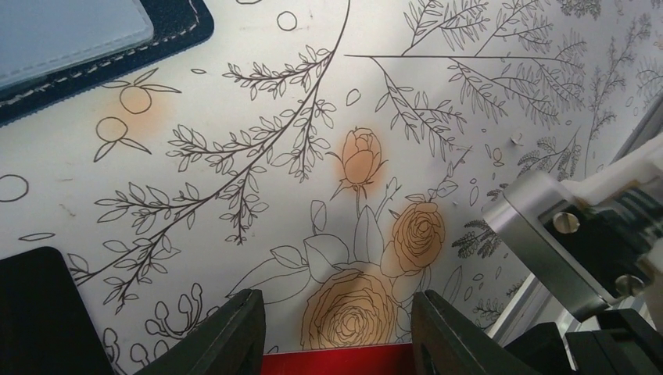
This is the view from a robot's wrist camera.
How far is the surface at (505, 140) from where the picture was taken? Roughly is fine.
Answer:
Approximately 153 mm.
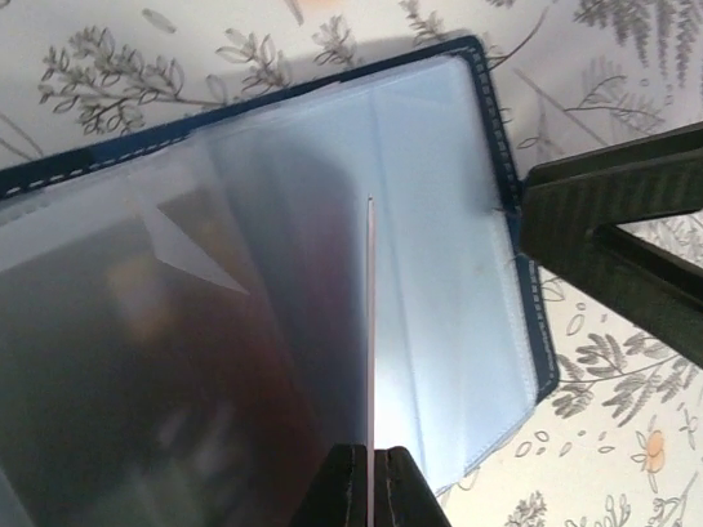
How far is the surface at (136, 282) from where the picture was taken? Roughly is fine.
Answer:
Approximately 95 mm.
